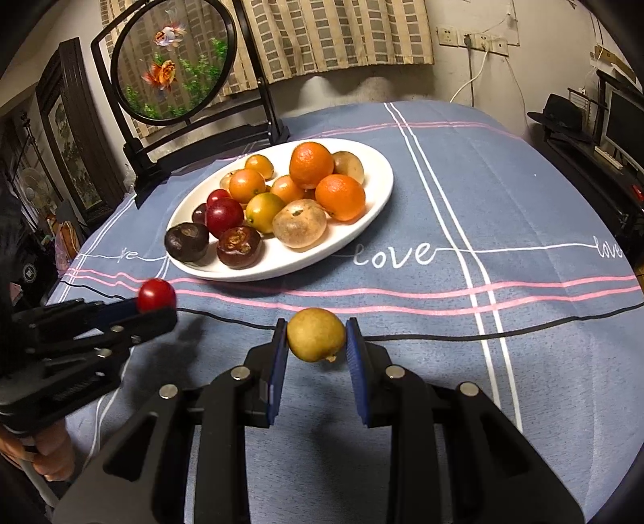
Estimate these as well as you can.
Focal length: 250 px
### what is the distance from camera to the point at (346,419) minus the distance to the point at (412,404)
about 5.5 centimetres

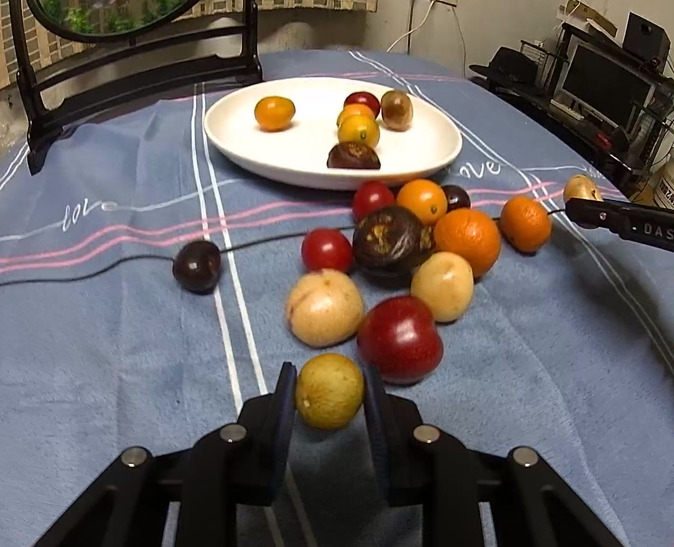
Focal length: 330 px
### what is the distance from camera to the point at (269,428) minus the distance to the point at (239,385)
about -7.1 centimetres

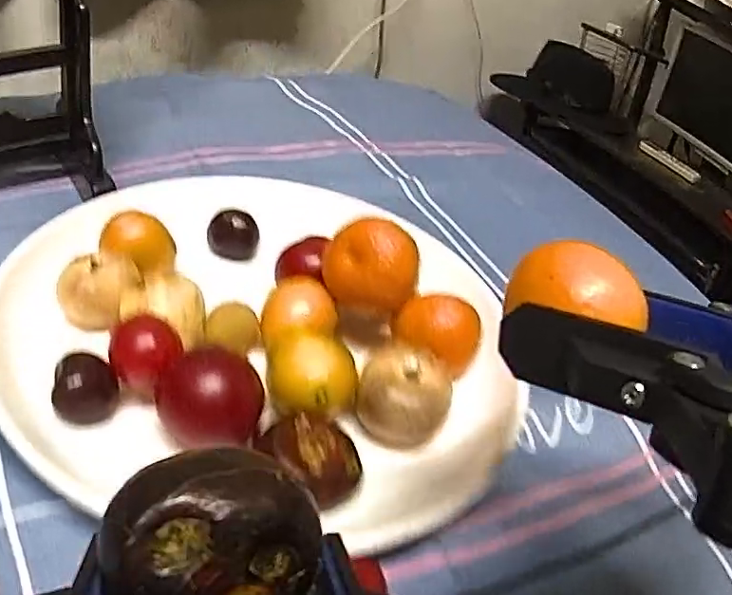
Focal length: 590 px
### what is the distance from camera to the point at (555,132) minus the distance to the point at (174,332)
about 101.4 centimetres

